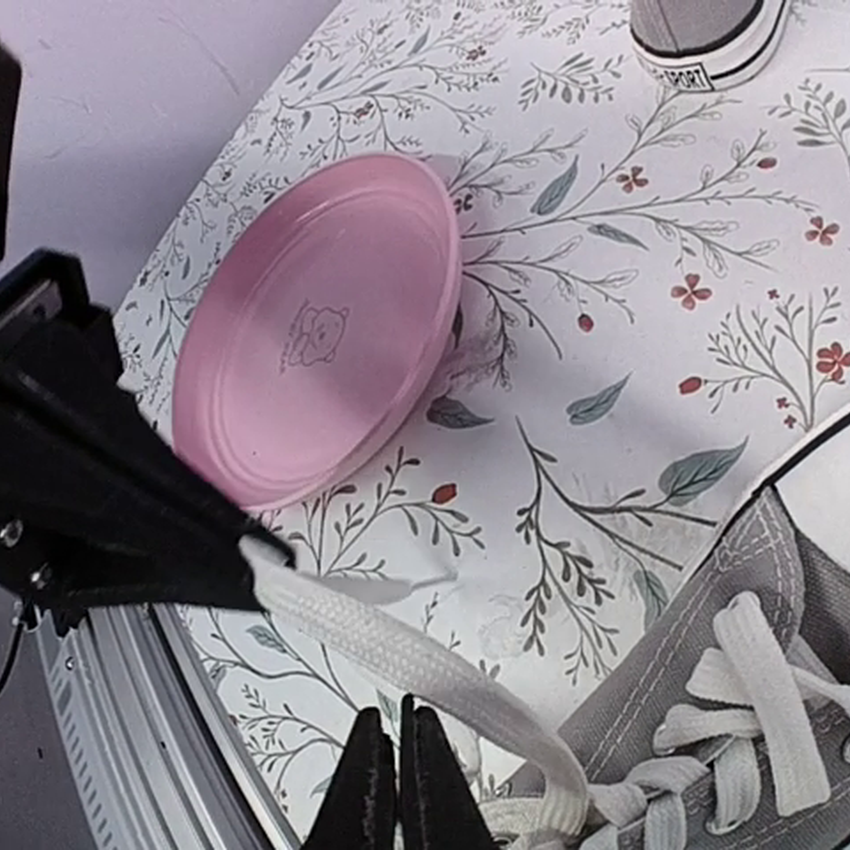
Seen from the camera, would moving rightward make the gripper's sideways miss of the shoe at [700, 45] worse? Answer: no
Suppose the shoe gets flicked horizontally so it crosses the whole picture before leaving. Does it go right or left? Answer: left
